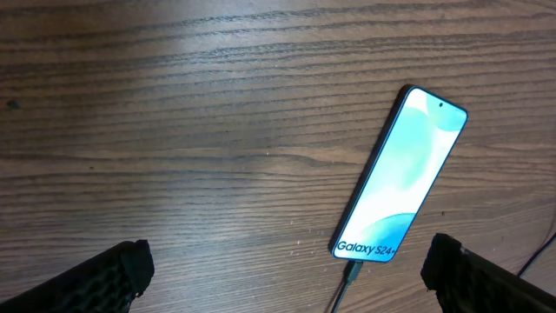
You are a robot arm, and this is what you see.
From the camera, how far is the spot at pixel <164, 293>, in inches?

8.3

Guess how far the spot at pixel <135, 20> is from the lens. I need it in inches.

5.7

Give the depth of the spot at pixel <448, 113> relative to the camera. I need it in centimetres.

23.2

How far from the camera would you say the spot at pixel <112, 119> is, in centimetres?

15.7

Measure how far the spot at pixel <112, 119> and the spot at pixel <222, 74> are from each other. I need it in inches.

2.6

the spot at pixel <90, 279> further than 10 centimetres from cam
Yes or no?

No

